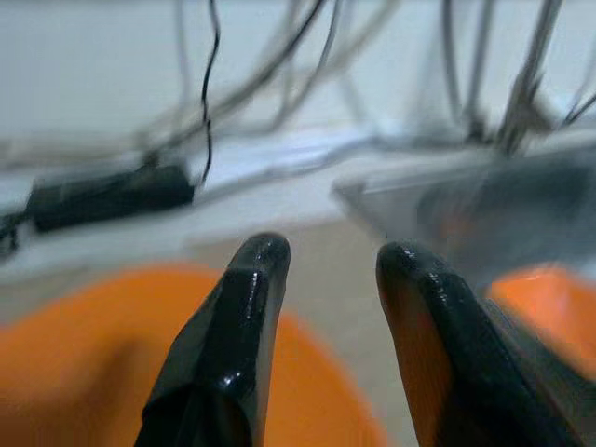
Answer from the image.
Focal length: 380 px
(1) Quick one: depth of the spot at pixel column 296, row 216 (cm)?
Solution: 34.8
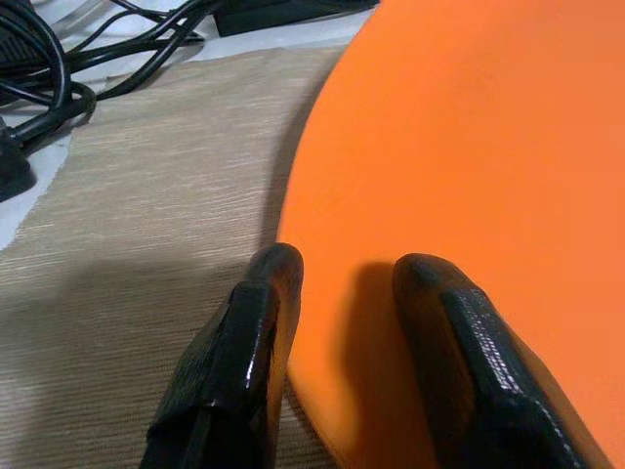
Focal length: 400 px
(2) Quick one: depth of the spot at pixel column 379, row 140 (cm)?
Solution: 13.4
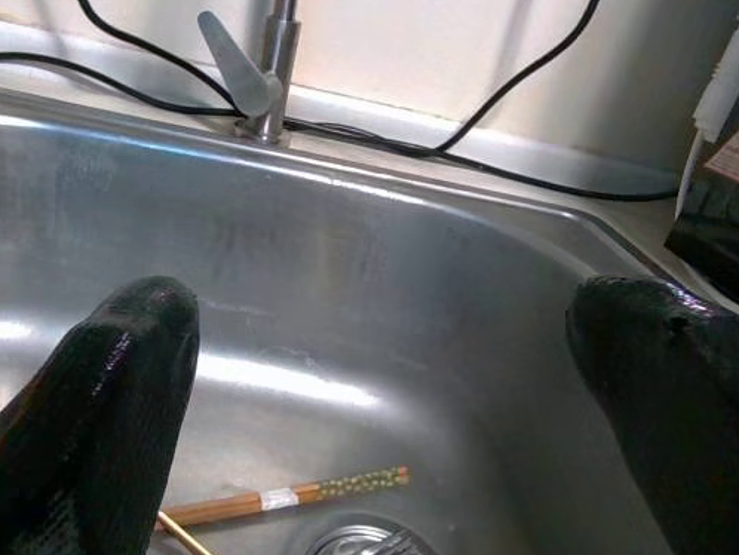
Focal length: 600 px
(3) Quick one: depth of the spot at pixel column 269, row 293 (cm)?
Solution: 45.3
